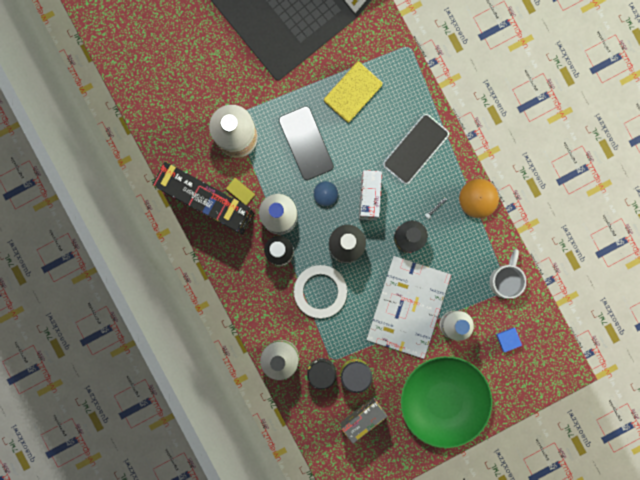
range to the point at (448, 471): 14.9 ft
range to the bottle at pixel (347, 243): 11.0 ft
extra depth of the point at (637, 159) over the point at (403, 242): 3.5 ft
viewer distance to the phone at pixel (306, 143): 12.0 ft
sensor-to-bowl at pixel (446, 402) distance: 11.9 ft
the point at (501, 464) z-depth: 14.9 ft
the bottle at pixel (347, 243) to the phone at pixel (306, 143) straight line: 1.2 ft
